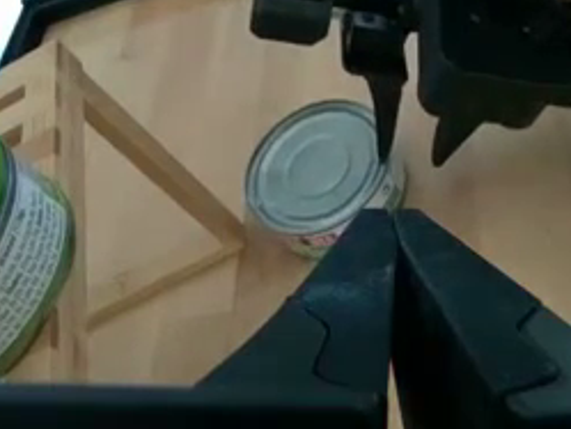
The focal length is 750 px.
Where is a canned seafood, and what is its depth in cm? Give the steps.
Pixel: (317, 177)
Edge pixels: (252, 219), (374, 142)
Span in pixels = sqrt((374 - 252)**2 + (219 - 142)**2) = 144 px
Real span ~ 7.6 cm
Distance = focal length * real span / span in pixels = 750 * 7.6 / 144 = 39.6 cm
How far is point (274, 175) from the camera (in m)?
0.401
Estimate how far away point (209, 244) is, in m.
0.428
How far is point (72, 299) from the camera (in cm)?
24.0
